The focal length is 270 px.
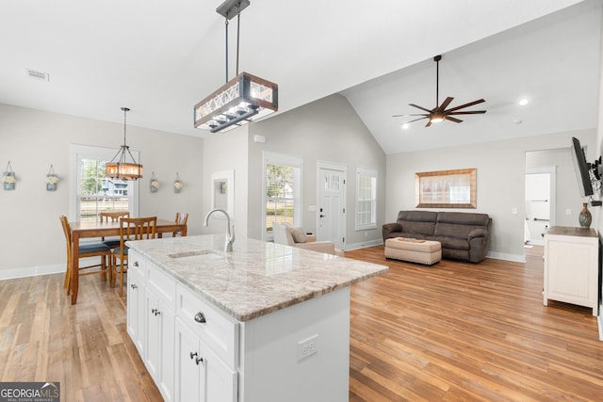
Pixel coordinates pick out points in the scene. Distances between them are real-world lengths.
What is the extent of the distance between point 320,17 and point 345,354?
2.35m

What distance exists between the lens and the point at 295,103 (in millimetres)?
3955

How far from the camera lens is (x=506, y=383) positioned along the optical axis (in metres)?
1.91

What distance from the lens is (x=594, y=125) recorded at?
505 cm

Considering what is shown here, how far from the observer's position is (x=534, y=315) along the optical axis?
3047 millimetres

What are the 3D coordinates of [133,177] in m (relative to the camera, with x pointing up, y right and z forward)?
(0.36, -2.60, 4.23)

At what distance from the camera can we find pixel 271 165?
5.34 metres

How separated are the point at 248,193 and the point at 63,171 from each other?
10.2ft

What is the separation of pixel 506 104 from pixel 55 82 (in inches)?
287

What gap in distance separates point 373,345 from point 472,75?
5.06 meters

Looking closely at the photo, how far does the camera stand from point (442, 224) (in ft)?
21.3

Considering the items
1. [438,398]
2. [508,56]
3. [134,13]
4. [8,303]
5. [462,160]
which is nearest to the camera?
[438,398]

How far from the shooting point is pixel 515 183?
19.3 feet

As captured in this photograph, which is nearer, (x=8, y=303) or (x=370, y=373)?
(x=370, y=373)

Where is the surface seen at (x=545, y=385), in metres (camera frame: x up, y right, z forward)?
(-1.27, 1.68, 1.89)

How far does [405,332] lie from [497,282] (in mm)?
2637

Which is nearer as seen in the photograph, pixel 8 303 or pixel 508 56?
pixel 8 303

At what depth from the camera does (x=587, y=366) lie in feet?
6.91

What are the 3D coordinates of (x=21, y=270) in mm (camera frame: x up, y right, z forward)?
(-1104, -4439, 4336)

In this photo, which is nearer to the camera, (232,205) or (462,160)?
(232,205)

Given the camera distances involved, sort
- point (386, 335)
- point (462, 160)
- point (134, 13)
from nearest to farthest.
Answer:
1. point (134, 13)
2. point (386, 335)
3. point (462, 160)

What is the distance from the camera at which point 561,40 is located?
13.3 ft

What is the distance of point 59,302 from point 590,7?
7548mm
